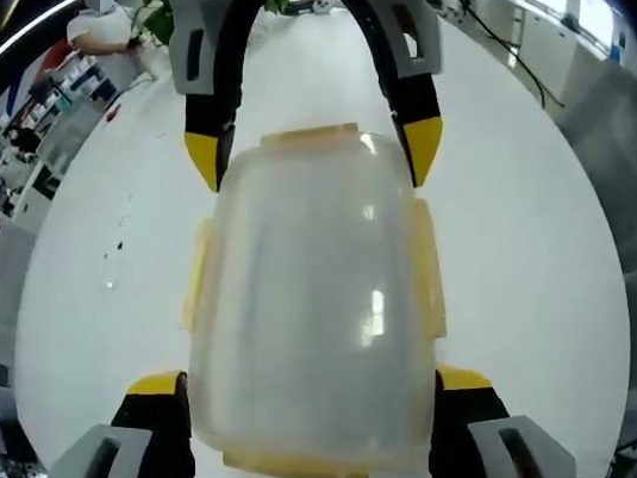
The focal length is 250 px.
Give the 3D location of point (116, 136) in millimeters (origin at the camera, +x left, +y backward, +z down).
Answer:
(484, -428, -261)

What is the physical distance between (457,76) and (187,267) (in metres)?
0.411

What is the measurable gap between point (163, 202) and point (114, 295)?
0.403ft

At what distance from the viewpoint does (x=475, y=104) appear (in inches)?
9.12

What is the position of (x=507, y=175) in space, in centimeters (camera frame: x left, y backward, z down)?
(-17.7, -18.2, -6.2)

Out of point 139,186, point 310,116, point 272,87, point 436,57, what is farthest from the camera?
point 272,87

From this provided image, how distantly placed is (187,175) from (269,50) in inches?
13.76

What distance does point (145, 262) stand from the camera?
0.217 m

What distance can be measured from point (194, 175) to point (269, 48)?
0.369 metres

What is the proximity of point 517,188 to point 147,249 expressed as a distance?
372 mm

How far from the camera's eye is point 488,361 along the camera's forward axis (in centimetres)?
12.5

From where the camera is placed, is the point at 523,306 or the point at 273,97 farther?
the point at 273,97

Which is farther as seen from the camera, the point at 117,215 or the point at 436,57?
the point at 117,215

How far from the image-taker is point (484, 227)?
167mm

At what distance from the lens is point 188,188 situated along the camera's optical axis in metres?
0.250

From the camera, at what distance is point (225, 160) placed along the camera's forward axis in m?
0.137

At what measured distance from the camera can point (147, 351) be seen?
0.173 metres

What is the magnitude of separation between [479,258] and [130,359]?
1.035 ft

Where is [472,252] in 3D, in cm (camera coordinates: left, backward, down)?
(-11.3, -16.1, 0.8)

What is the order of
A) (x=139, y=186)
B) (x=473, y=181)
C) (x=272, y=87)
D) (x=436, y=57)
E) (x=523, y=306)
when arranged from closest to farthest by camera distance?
(x=436, y=57) < (x=523, y=306) < (x=473, y=181) < (x=139, y=186) < (x=272, y=87)

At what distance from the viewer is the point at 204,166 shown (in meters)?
0.132

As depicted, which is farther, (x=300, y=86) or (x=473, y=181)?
(x=300, y=86)

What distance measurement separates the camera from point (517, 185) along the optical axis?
176 millimetres
